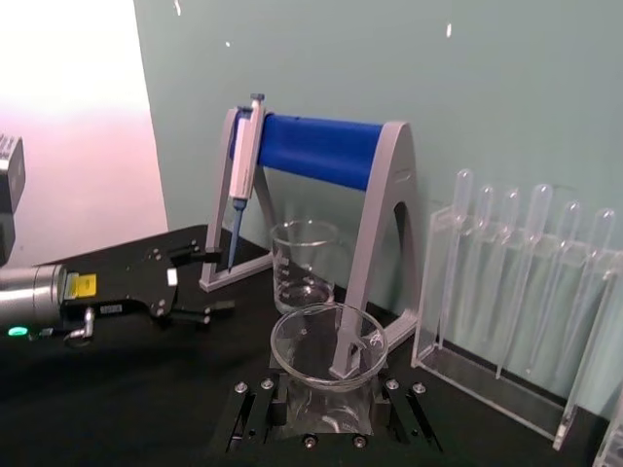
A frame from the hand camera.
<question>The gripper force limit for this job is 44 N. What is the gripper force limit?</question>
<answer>The gripper force limit is 44 N.</answer>
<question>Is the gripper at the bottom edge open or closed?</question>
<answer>It is closed around a clear beaker.</answer>
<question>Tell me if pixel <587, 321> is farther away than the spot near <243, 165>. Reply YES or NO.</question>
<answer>NO</answer>
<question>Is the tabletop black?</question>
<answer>Yes, the tabletop is black.</answer>
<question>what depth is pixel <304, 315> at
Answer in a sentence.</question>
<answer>Looking through the camera, pixel <304, 315> is about 164 millimetres away.</answer>
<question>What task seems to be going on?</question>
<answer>Handling lab glassware.</answer>
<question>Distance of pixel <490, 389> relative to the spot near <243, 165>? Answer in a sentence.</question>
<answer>The direct distance between the spot near <243, 165> and pixel <490, 389> works out to 387 millimetres.</answer>
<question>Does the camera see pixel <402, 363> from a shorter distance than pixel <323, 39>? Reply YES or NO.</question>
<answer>YES</answer>
